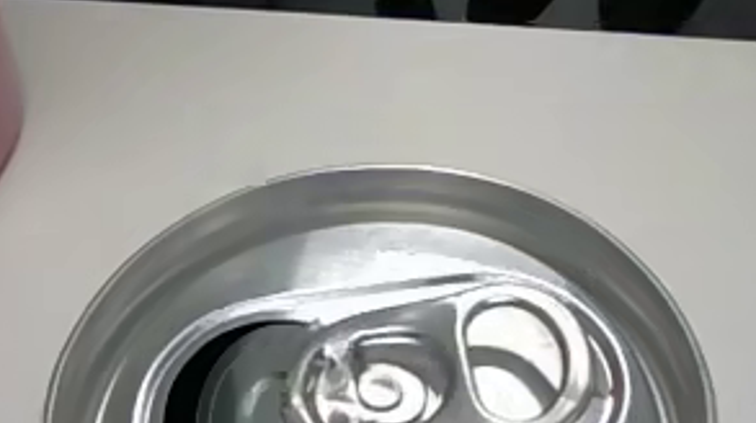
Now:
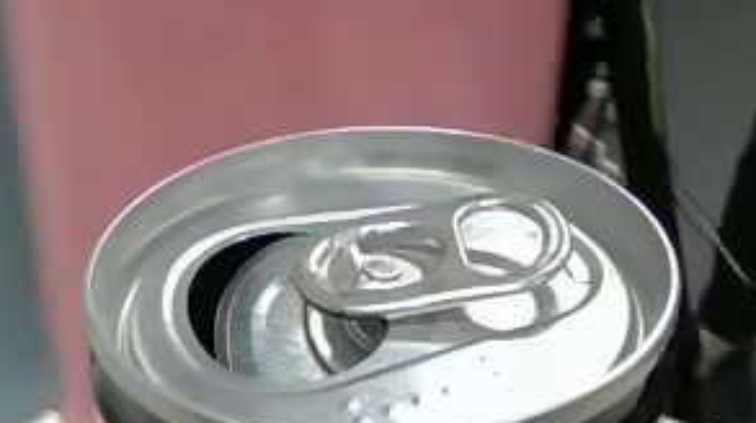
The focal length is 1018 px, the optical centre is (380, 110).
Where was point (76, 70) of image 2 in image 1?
out of view
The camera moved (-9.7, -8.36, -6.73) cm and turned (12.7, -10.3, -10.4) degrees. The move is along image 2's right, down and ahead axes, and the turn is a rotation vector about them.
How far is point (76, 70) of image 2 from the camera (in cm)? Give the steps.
In image 1: out of view, so can't triangulate
Estimated depth ≈ 22.6 cm
